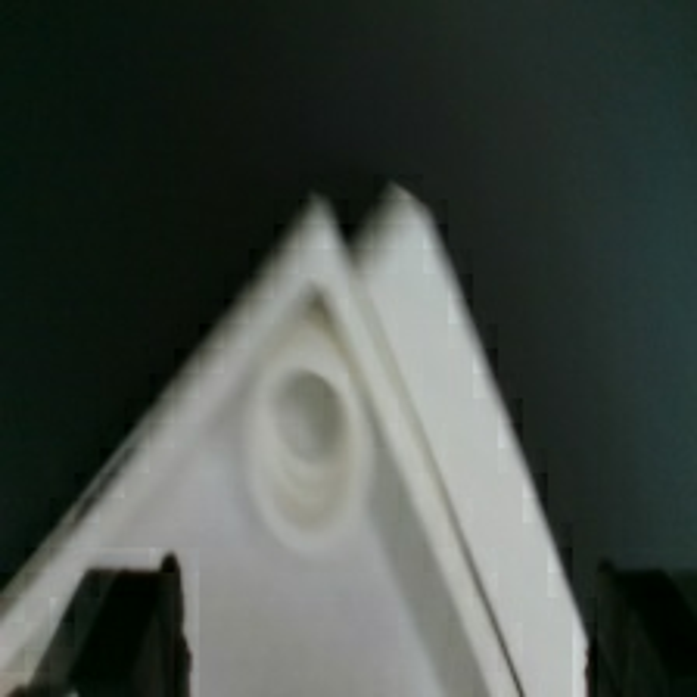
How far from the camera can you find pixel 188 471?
15.2 centimetres

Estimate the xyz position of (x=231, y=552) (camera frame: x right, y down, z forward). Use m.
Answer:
(-0.039, 0.038, 0.157)

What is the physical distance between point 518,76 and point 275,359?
8.6 cm

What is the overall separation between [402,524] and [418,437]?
0.032m

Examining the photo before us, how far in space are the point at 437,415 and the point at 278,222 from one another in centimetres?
5.6

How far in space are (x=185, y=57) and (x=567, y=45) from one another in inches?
4.38

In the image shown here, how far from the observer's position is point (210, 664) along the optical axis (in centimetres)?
16.2

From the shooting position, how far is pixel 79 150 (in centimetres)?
13.8

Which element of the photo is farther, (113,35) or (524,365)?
(524,365)

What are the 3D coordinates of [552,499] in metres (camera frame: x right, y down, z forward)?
(0.068, 0.030, 0.168)

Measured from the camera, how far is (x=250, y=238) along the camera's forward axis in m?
0.146

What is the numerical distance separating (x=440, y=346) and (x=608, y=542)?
85 mm

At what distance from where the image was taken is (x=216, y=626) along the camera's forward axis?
0.525 ft

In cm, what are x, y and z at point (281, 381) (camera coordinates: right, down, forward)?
(-2.1, 0.6, 14.3)

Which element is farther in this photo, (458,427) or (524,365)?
(524,365)

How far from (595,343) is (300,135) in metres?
0.102

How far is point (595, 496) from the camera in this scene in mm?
170

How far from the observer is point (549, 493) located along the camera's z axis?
168mm

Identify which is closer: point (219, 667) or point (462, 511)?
point (462, 511)

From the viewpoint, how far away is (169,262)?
145mm

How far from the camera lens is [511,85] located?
14.7 centimetres
